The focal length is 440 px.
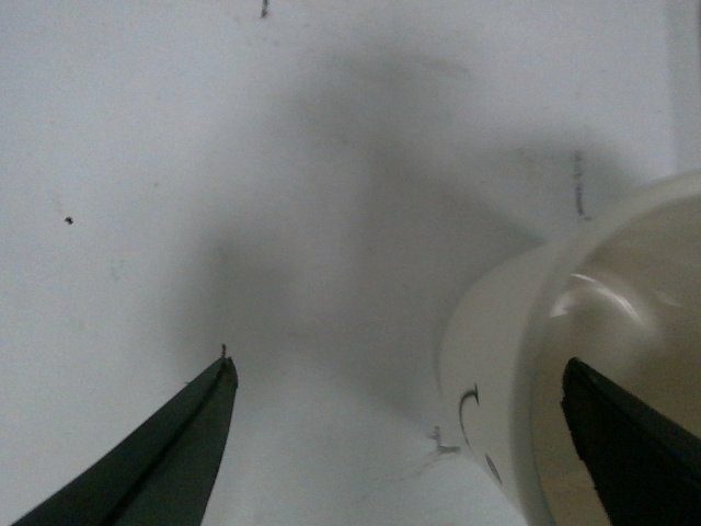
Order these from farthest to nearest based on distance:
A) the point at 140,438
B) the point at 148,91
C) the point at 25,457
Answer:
the point at 148,91 > the point at 25,457 > the point at 140,438

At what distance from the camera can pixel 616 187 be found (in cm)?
17.8

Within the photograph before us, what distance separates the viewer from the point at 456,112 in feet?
0.59

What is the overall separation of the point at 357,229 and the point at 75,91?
124mm

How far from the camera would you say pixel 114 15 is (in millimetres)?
177

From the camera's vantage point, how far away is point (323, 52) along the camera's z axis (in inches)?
7.08

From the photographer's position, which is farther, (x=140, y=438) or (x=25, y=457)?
(x=25, y=457)

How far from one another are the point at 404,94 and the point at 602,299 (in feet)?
0.37

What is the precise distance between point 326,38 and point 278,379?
139mm

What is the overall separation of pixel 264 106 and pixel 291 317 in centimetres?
8.4

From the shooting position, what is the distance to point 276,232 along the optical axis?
0.17 metres

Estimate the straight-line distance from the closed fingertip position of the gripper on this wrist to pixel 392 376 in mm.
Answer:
62

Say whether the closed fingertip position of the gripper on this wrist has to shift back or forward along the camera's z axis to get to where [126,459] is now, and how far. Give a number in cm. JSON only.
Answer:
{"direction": "back", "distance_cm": 3.4}

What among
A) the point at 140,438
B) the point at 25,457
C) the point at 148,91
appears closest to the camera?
the point at 140,438

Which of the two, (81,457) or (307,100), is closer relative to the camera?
(81,457)

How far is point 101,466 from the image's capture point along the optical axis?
0.07m

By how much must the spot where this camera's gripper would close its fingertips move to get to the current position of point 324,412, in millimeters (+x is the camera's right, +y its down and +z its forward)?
(-18, 30, 55)

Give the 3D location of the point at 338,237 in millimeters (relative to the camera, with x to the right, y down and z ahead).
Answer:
(-4, -12, 167)

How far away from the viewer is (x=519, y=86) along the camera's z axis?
183 millimetres

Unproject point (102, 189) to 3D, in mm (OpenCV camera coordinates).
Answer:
(-94, -30, 165)

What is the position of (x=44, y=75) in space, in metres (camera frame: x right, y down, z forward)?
(-0.120, -0.077, 0.171)

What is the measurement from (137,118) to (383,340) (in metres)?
0.13

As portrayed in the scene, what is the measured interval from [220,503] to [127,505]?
103mm

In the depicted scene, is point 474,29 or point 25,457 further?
point 474,29

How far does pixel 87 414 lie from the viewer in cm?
15.2

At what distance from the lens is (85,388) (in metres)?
0.15

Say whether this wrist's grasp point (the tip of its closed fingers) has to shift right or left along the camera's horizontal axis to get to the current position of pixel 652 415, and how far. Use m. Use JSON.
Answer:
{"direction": "right", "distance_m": 0.047}
